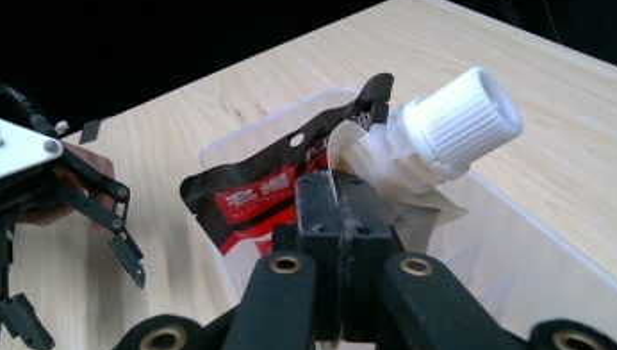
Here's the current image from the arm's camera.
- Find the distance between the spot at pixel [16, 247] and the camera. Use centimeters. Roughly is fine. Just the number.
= 36
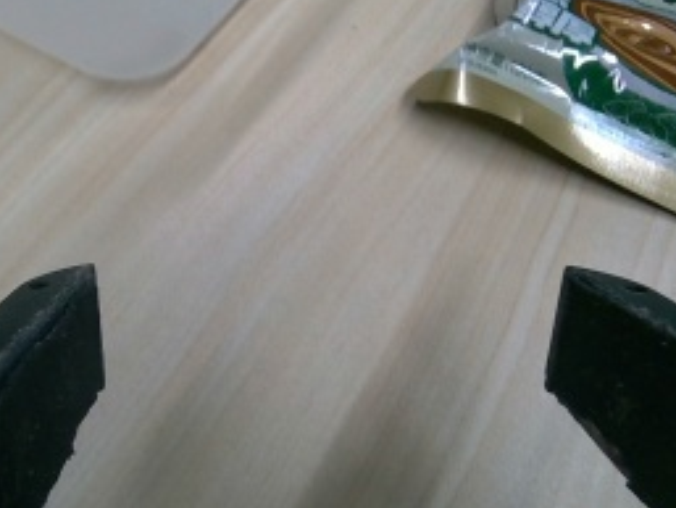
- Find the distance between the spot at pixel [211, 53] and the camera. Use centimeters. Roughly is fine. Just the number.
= 17
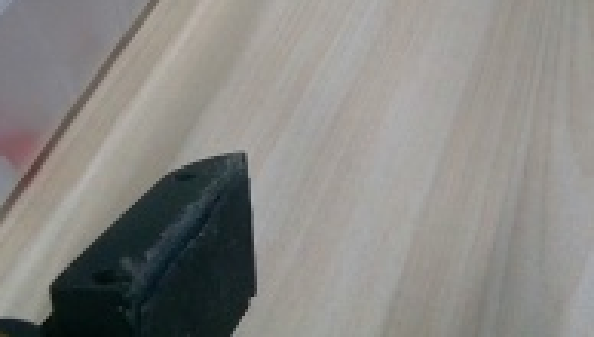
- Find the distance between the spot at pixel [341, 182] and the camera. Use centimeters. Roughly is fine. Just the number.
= 17
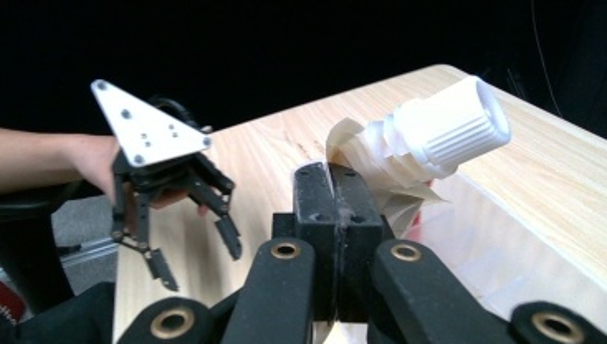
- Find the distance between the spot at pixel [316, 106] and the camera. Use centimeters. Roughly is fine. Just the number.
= 62
